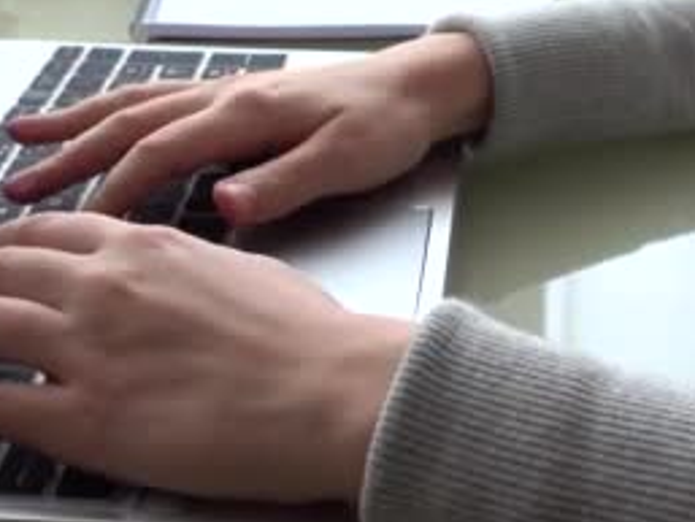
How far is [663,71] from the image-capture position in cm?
76

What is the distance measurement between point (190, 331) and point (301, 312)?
0.04m

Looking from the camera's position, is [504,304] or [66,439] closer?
[66,439]

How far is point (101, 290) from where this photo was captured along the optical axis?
1.76 feet

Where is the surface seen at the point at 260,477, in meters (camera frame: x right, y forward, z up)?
(-0.03, 0.48, -0.06)

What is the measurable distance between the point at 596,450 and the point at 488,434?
0.03 metres

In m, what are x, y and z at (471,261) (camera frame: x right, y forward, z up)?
(0.05, 0.66, 0.00)

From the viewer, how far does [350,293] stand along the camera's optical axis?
605 mm

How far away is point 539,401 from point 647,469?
0.13ft

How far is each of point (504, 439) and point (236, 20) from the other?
18.3 inches

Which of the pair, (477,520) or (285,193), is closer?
(477,520)

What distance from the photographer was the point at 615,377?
1.64 ft

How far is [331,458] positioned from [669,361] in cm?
15

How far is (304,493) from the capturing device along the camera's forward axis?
483 mm

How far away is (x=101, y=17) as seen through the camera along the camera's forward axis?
94 centimetres

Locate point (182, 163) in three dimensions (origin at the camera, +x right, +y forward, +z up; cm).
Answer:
(-7, 66, 4)

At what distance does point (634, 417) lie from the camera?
1.58 ft

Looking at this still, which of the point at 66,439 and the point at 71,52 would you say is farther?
the point at 71,52

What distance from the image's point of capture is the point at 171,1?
93 centimetres

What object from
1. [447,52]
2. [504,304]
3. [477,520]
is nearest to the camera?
[477,520]

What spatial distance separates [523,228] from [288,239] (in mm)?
103

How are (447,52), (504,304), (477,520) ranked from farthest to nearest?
(447,52) > (504,304) > (477,520)

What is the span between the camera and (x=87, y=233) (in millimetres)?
577
